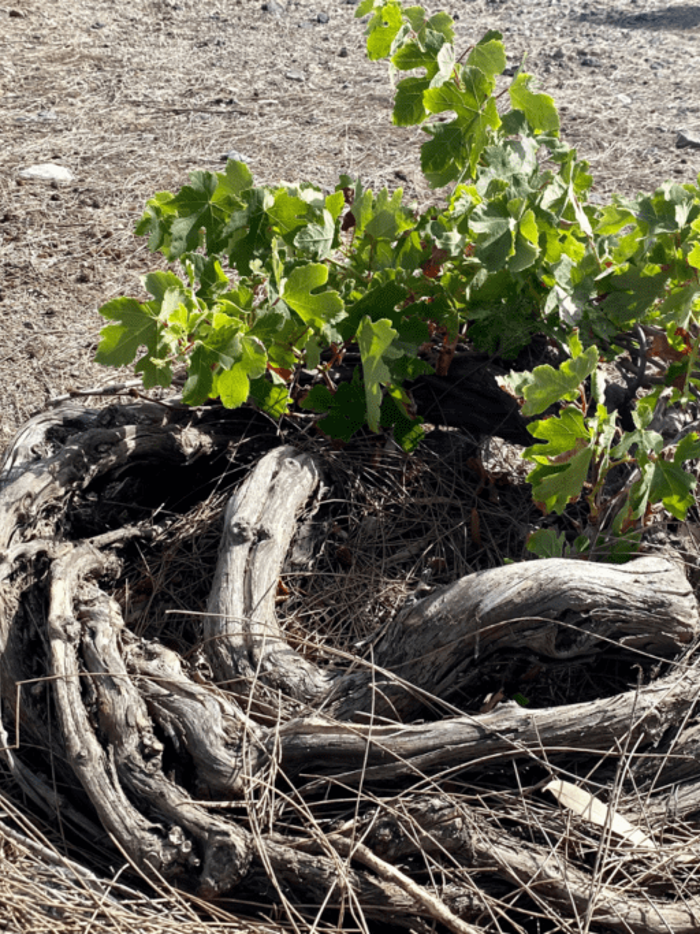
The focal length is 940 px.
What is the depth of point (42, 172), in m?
4.793
